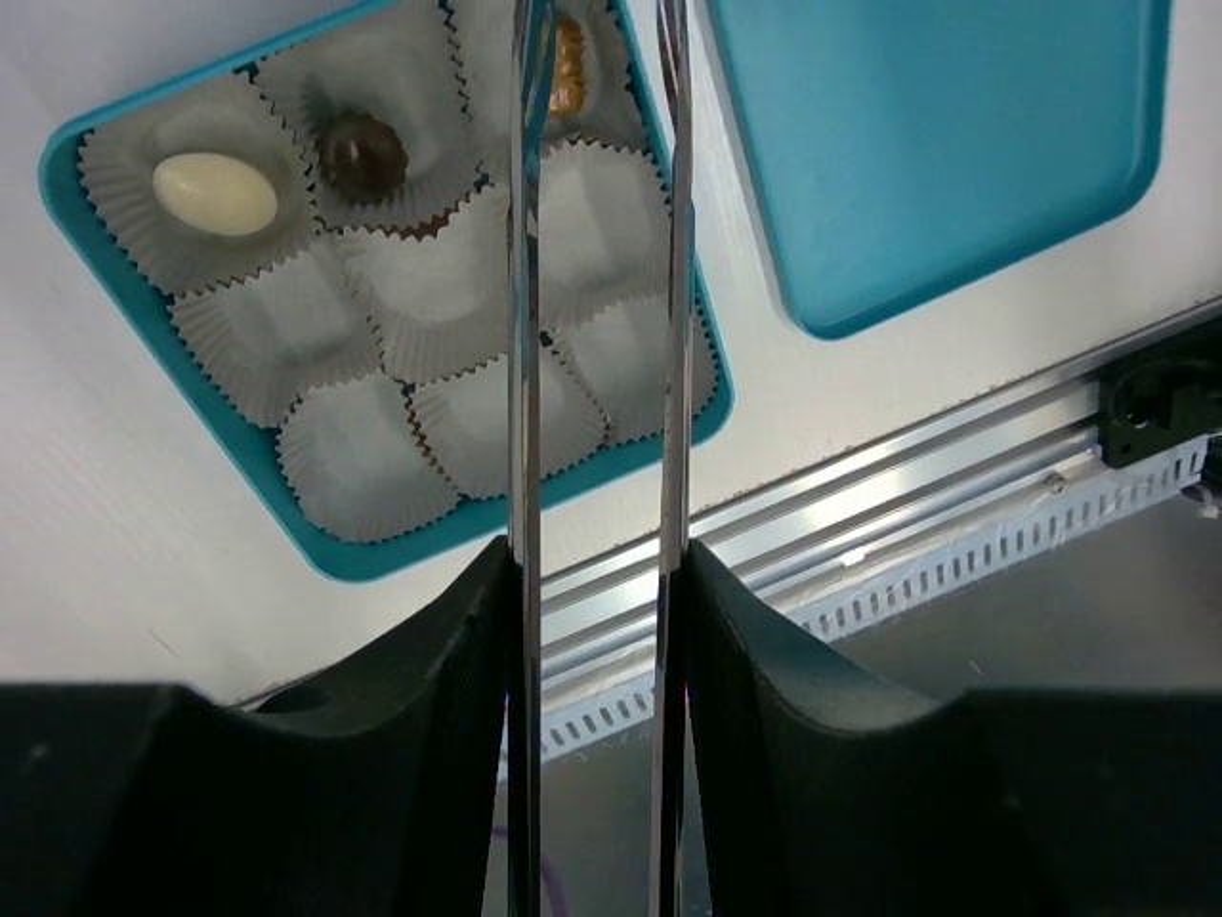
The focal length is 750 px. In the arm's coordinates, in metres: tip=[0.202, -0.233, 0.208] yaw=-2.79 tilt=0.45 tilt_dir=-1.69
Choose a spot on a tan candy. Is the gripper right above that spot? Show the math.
Tan candy: pixel (568, 65)
Where the gripper would land: (503, 310)
Error right in the image ≈ 0.027 m
Error up in the image ≈ 0.088 m
Image right, in the arm's axes = (cos(yaw), sin(yaw)) = (cos(-2.79), sin(-2.79)) = (-0.939, -0.344)
Image up, in the arm's axes = (-sin(yaw), cos(yaw)) = (0.344, -0.939)
Move = error right * image right + error up * image up = 0.027 * (-0.939, -0.344) + 0.088 * (0.344, -0.939) = (0.005, -0.092) m
New position = tip + move = (0.202, -0.233) + (0.005, -0.092) = (0.207, -0.325) m
Distance to move = sqrt(0.005^2 + (-0.092)^2) = 0.092 m
Lined up (within 0.02 m)? 0.092 >= 0.02, so no
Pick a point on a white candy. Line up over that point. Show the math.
White candy: pixel (216, 191)
Where the gripper would land: (503, 310)
Error right in the image ≈ -0.098 m
Error up in the image ≈ 0.048 m
Image right, in the arm's axes = (cos(yaw), sin(yaw)) = (cos(-2.79), sin(-2.79)) = (-0.939, -0.344)
Image up, in the arm's axes = (-sin(yaw), cos(yaw)) = (0.344, -0.939)
Move = error right * image right + error up * image up = -0.098 * (-0.939, -0.344) + 0.048 * (0.344, -0.939) = (0.109, -0.011) m
New position = tip + move = (0.202, -0.233) + (0.109, -0.011) = (0.311, -0.244) m
Distance to move = sqrt(0.109^2 + (-0.011)^2) = 0.110 m
Already lined up (within 0.02 m)? 0.110 >= 0.02, so no
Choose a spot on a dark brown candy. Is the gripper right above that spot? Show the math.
Dark brown candy: pixel (359, 155)
Where the gripper would land: (503, 310)
Error right in the image ≈ -0.048 m
Error up in the image ≈ 0.059 m
Image right, in the arm's axes = (cos(yaw), sin(yaw)) = (cos(-2.79), sin(-2.79)) = (-0.939, -0.344)
Image up, in the arm's axes = (-sin(yaw), cos(yaw)) = (0.344, -0.939)
Move = error right * image right + error up * image up = -0.048 * (-0.939, -0.344) + 0.059 * (0.344, -0.939) = (0.065, -0.039) m
New position = tip + move = (0.202, -0.233) + (0.065, -0.039) = (0.267, -0.272) m
Distance to move = sqrt(0.065^2 + (-0.039)^2) = 0.076 m
Lined up (within 0.02 m)? 0.076 >= 0.02, so no
